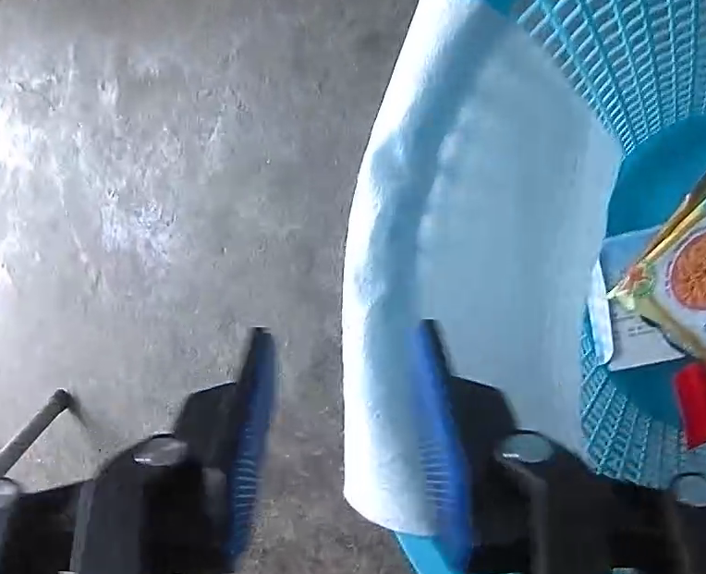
what is distance between the point at (437,281) and the point at (485,193)
(in centimetres)

2.8

what is distance between the point at (659,90) and the point at (518,18)
(in centimetres)

12.2

what is distance between the point at (543,149) and the point at (189,365)
(in centimetres)

38.5

